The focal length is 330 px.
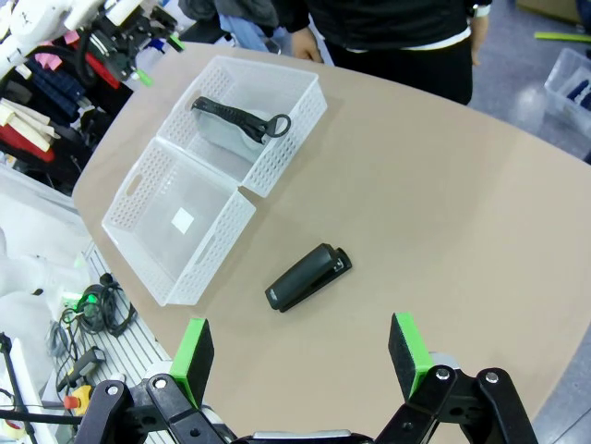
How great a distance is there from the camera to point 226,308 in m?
0.51

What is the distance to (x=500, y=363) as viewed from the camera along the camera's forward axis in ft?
1.05

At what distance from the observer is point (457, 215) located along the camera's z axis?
40.1 centimetres

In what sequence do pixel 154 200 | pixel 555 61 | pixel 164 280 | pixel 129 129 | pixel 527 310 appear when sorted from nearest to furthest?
1. pixel 527 310
2. pixel 164 280
3. pixel 154 200
4. pixel 129 129
5. pixel 555 61

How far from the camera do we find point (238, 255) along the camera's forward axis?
530mm

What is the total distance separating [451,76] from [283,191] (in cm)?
46.9

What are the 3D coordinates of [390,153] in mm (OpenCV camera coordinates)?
(138, -111, 473)

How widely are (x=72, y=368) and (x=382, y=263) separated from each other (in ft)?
3.05

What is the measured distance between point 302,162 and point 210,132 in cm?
20.9

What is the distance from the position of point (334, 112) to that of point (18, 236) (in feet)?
6.53

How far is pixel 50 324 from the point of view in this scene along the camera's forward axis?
37.28 inches

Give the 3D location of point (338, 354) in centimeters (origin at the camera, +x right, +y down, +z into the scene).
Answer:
(5.4, 16.2, 41.1)

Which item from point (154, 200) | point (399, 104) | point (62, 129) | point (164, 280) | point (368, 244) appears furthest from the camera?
point (62, 129)

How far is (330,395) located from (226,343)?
0.18 metres

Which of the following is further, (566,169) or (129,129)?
(129,129)

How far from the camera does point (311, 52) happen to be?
2.453ft

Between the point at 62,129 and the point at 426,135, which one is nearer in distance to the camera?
the point at 426,135

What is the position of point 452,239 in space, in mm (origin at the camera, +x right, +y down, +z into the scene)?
(198, 13, 396)

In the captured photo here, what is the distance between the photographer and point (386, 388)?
14.59 inches

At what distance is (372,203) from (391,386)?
0.805ft

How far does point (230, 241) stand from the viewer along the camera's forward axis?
52.9 cm

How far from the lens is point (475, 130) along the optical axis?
0.42 metres

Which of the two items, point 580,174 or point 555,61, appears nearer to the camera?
point 580,174
